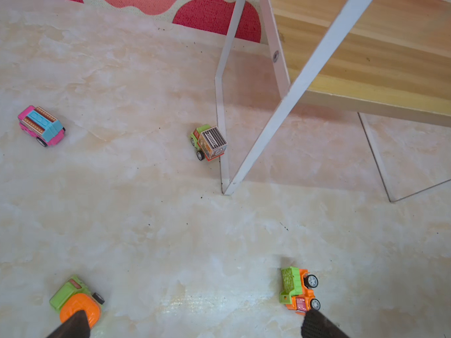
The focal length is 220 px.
Relative to the green mixer truck near (76, 297), is a leftward gripper move in the camera view a move away from or toward it? -> toward
Is the claim 'the green mixer truck near (76, 297) is nearer the camera than the green box truck near (208, 142)' false? -> no
After turning the picture upside down, would the orange dump truck near (297, 289) end up nearer the bottom edge than the green box truck near (208, 142)? -> no
If the robot was trying to centre the orange dump truck near (297, 289), did its aim overshoot to the left? -> yes
Is the sign of range_to(the green box truck near (208, 142)) minus range_to(the green mixer truck near (76, 297)) negative or positive? -> positive
Which direction should the orange dump truck near (297, 289) be nudged, right or left, to bring it sideways toward the green mixer truck near (76, 297) in the picture? -> left
